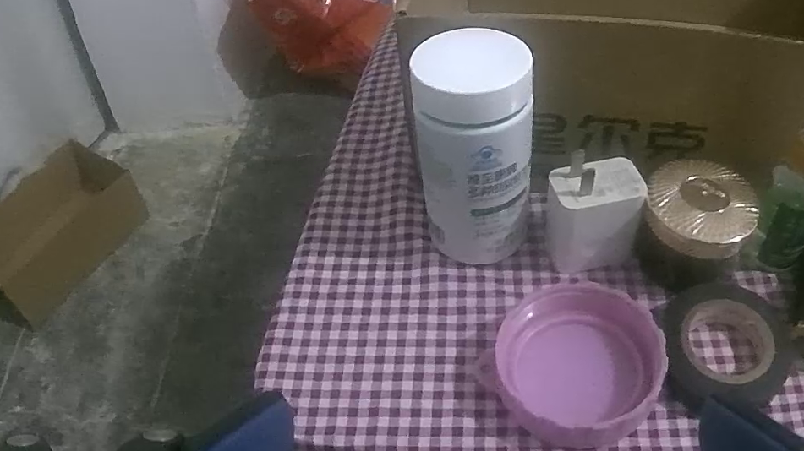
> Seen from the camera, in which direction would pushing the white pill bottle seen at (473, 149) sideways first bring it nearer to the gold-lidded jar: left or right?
Right
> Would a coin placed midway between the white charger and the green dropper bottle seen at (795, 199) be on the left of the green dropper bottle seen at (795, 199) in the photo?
Yes
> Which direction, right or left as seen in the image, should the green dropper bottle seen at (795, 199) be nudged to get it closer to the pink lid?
Left
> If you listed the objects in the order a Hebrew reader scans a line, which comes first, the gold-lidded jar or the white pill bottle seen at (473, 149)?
The gold-lidded jar
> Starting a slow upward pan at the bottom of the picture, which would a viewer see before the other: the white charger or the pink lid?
The pink lid
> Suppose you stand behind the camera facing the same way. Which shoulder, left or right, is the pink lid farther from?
Left
